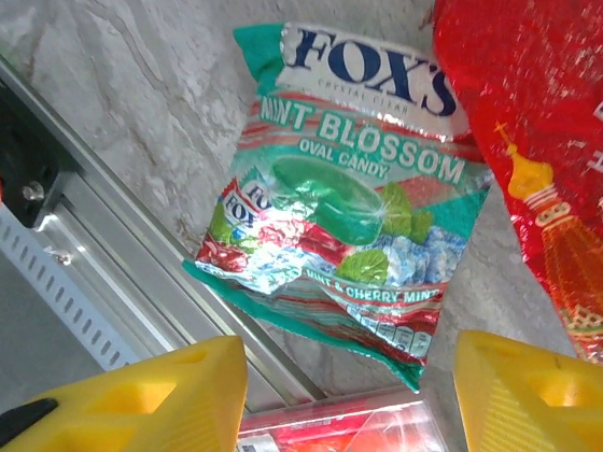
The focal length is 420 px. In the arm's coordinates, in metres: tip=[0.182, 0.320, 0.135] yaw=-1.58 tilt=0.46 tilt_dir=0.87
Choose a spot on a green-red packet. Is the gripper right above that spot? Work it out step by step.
Green-red packet: pixel (339, 199)
Where the gripper would land: (424, 249)
Gap right in the picture ≈ -0.033 m
Gap up in the picture ≈ 0.022 m
Picture right, in the arm's axes = (cos(yaw), sin(yaw)) = (cos(-1.58), sin(-1.58)) = (-0.009, -1.000)
Picture up, in the arm's axes = (-sin(yaw), cos(yaw)) = (1.000, -0.009)
Move = gap right × picture right + gap up × picture up = -0.033 × (-0.009, -1.000) + 0.022 × (1.000, -0.009) = (0.022, 0.033) m
New position = tip + move = (0.182, 0.320) + (0.022, 0.033) = (0.204, 0.353) m
Distance to move = √(0.022² + 0.033²) = 0.040 m
Lined up (within 0.02 m)? 0.040 ≥ 0.02, so no
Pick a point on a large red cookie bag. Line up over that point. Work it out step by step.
Large red cookie bag: pixel (582, 129)
Where the gripper would land: (424, 249)
Gap right in the picture ≈ 0.054 m
Gap up in the picture ≈ 0.048 m
Picture right, in the arm's axes = (cos(yaw), sin(yaw)) = (cos(-1.58), sin(-1.58)) = (-0.009, -1.000)
Picture up, in the arm's axes = (-sin(yaw), cos(yaw)) = (1.000, -0.009)
Move = gap right × picture right + gap up × picture up = 0.054 × (-0.009, -1.000) + 0.048 × (1.000, -0.009) = (0.048, -0.054) m
New position = tip + move = (0.182, 0.320) + (0.048, -0.054) = (0.230, 0.266) m
Distance to move = √(0.048² + (-0.054)²) = 0.072 m
Already lined up (within 0.02 m)? 0.072 ≥ 0.02, so no
